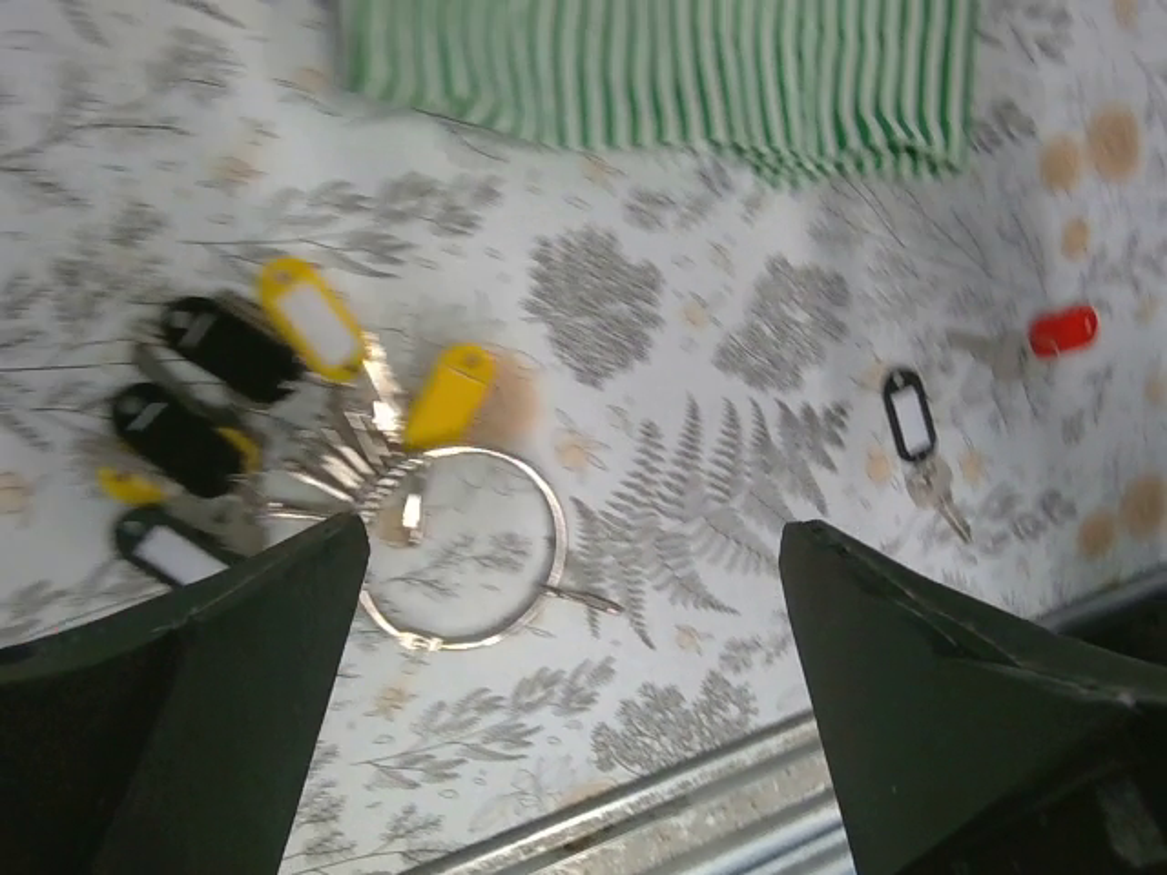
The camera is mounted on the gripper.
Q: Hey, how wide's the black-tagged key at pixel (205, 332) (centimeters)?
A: 2.2 centimeters
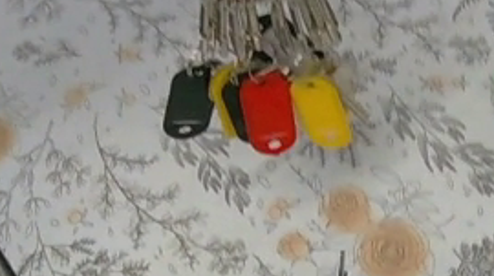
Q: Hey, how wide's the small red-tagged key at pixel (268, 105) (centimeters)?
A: 2.2 centimeters
